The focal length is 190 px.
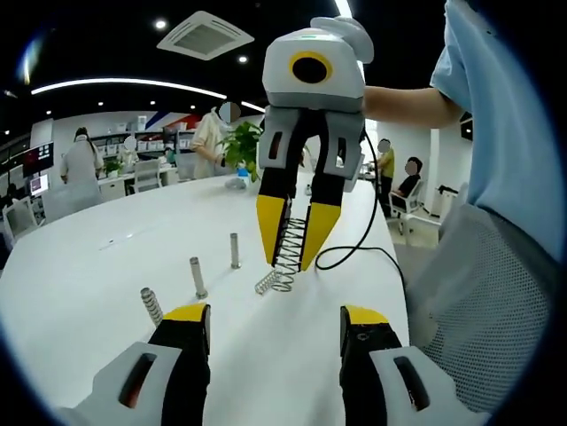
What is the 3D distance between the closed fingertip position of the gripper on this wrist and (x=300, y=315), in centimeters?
10.4

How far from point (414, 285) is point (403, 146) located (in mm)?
5364

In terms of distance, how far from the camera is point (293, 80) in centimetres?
10.4

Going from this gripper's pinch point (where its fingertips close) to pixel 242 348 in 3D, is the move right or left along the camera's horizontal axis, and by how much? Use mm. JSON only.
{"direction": "left", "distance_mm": 40}

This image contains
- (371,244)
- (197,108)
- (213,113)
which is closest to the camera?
(371,244)

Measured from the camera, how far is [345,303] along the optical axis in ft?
0.72

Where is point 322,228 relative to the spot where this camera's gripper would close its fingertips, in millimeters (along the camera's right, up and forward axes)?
(24, 54, 2)

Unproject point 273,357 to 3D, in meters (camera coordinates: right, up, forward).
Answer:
(-0.005, -0.130, 0.146)

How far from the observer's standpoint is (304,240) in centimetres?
11.9

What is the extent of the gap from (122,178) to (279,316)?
119.25 inches

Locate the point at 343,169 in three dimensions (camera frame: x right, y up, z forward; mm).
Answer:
(45, 36, 122)

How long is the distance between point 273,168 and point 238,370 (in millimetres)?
178

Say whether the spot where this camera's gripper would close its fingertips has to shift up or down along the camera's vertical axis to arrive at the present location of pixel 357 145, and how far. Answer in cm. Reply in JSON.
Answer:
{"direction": "up", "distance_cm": 11.5}

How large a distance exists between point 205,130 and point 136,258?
1.41 m

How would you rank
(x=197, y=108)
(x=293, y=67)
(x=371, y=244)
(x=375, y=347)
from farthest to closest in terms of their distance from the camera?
(x=197, y=108), (x=371, y=244), (x=293, y=67), (x=375, y=347)

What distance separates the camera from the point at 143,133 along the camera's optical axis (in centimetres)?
397.0

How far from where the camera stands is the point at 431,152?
3.13 m

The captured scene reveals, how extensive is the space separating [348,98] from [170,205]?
27.38 inches

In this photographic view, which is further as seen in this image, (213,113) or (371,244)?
(213,113)

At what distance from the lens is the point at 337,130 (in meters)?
0.13

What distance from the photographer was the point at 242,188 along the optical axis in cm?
94.6

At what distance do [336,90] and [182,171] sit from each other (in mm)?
2596

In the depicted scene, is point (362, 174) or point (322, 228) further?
point (362, 174)

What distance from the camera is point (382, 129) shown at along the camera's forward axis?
14.369ft

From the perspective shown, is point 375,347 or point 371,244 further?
point 371,244

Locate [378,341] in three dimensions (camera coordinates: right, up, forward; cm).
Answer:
(4.5, -5.4, 6.3)

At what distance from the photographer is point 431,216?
323.4cm
